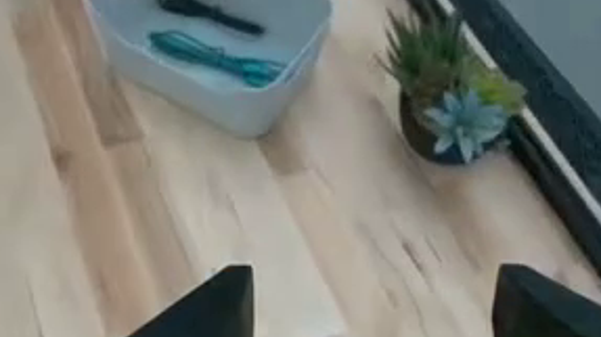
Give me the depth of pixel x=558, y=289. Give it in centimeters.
9.5

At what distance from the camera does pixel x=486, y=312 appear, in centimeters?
55.8

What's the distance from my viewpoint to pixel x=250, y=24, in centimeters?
69.0

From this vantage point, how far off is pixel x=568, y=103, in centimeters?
95.6

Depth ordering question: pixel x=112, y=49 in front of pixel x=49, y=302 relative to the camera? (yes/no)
no

